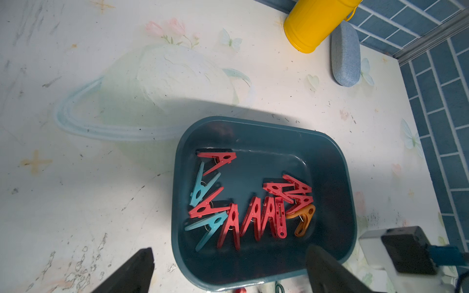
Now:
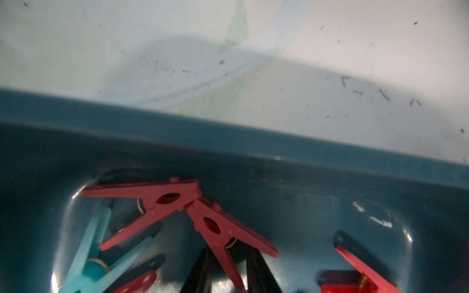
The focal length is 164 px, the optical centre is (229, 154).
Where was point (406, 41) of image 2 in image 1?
[289, 98]
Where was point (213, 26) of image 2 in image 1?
[229, 96]
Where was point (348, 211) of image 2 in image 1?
[284, 155]
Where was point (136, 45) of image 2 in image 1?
[205, 103]
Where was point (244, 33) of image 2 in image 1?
[239, 98]
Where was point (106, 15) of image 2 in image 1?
[195, 94]
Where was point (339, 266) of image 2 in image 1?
[286, 176]
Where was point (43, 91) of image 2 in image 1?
[176, 119]
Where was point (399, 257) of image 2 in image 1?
[305, 171]
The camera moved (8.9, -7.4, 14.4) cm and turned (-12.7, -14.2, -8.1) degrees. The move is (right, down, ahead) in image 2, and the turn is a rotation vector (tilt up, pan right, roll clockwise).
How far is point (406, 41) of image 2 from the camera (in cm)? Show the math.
Match in image 1: (289, 98)
Lens distortion: small, but non-square pixels can throw off triangulation
Depth by eye: about 10.8 cm
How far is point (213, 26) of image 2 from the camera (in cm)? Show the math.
Match in image 1: (229, 96)
Lens distortion: small, but non-square pixels can throw off triangulation
Depth by eye: about 9.3 cm
